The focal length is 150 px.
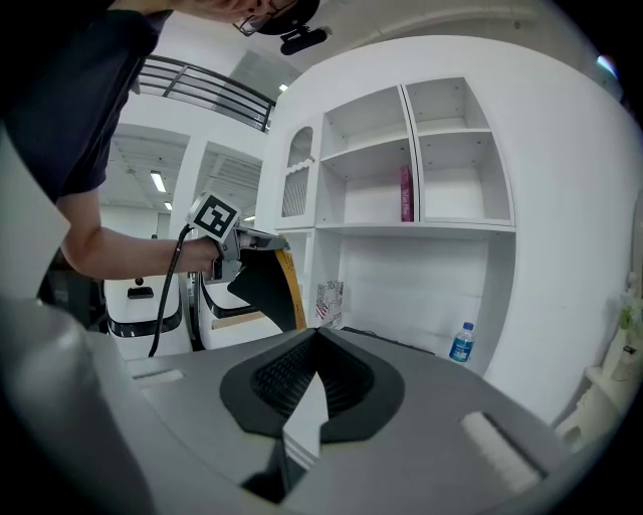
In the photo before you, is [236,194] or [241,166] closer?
[241,166]

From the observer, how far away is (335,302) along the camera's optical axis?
0.752 m

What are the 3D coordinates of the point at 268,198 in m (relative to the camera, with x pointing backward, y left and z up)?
(-1.573, 0.584, 0.640)

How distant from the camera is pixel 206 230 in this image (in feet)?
0.660

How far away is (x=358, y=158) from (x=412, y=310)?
729 mm

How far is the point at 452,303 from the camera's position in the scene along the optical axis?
514 mm

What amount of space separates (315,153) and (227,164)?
7.361ft

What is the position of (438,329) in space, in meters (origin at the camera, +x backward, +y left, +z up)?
(-0.541, -0.524, -0.328)

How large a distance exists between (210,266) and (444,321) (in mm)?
842

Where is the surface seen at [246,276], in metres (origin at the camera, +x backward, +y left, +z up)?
(-0.335, 0.176, -0.047)

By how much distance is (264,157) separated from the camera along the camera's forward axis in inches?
69.13

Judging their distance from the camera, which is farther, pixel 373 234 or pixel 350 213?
pixel 350 213

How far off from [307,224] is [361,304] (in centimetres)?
51.4

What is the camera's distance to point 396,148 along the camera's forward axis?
47.1 centimetres

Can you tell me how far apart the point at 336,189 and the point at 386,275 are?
50.5cm

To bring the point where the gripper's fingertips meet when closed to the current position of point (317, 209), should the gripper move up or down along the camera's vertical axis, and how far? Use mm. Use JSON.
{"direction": "up", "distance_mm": 257}

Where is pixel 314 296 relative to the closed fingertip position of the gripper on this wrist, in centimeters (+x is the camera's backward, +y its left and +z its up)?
(-57.2, 2.3, -12.9)

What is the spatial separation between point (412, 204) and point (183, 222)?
192.8 cm

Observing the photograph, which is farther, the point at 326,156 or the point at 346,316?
the point at 346,316

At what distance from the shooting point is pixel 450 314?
0.515m

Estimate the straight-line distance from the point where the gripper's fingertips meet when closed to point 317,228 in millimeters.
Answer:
565

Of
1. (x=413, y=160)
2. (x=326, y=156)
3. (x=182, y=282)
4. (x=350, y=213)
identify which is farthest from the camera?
(x=182, y=282)

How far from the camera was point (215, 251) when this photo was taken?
0.231 m

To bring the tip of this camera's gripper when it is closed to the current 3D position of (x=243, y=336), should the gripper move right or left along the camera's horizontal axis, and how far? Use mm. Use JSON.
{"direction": "left", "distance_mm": 344}

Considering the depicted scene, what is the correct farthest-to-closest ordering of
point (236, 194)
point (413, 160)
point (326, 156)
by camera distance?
point (236, 194), point (326, 156), point (413, 160)

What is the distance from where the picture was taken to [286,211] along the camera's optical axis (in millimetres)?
757

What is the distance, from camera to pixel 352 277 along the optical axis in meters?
0.848
